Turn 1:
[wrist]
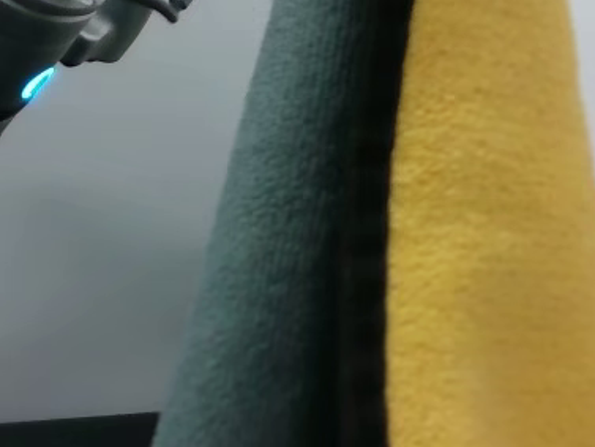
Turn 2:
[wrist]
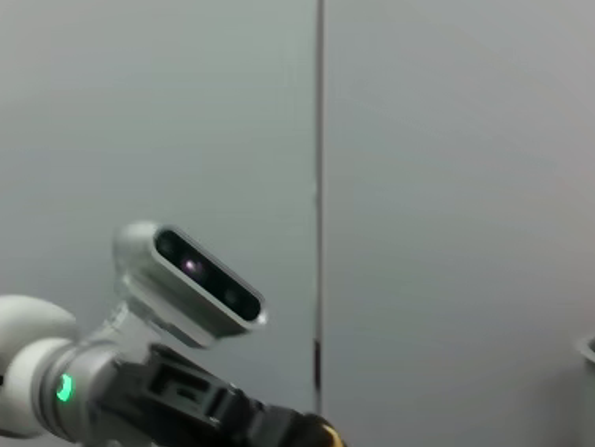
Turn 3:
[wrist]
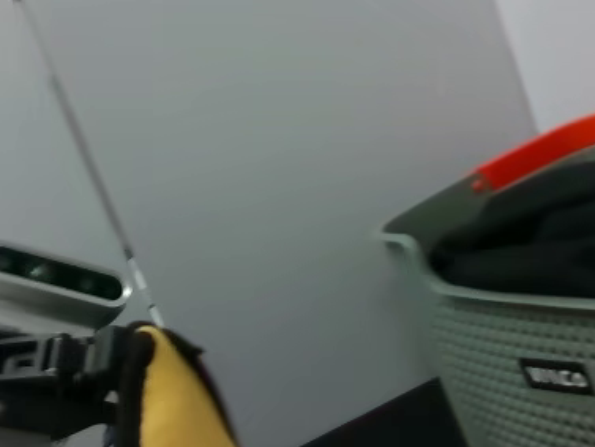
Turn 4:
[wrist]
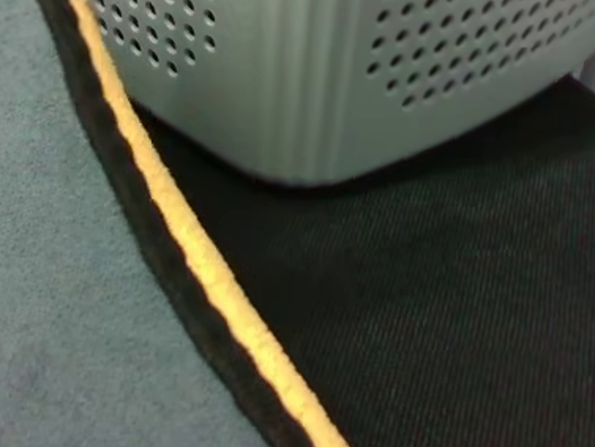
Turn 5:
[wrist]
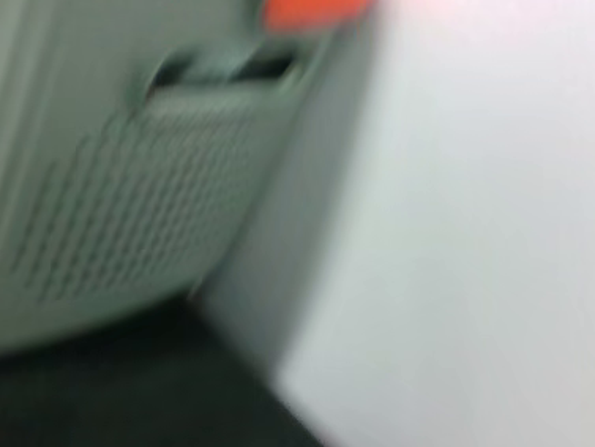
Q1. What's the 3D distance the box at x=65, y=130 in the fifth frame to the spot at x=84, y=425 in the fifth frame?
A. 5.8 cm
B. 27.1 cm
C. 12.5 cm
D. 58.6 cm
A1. C

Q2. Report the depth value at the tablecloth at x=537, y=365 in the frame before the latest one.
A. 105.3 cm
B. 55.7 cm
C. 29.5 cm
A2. C

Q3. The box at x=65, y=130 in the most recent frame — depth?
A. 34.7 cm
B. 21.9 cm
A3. A

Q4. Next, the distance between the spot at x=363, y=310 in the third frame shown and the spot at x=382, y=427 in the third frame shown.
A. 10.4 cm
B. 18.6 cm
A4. A

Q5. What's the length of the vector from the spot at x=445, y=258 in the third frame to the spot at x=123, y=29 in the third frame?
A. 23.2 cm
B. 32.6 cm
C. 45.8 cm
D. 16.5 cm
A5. B

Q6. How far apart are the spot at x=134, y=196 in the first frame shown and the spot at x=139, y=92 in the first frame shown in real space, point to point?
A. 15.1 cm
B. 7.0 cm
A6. B

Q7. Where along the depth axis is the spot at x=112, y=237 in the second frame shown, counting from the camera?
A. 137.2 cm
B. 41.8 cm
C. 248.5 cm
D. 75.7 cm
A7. D

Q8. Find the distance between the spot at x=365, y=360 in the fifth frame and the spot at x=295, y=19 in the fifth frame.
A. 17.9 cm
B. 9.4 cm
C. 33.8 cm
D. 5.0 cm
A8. A

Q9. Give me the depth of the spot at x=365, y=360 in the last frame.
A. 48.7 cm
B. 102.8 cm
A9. A

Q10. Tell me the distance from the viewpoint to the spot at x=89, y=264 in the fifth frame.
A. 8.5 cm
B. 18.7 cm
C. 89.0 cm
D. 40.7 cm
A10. D

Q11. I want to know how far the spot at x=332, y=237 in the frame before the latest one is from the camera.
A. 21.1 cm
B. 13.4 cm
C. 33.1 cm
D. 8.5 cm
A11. C

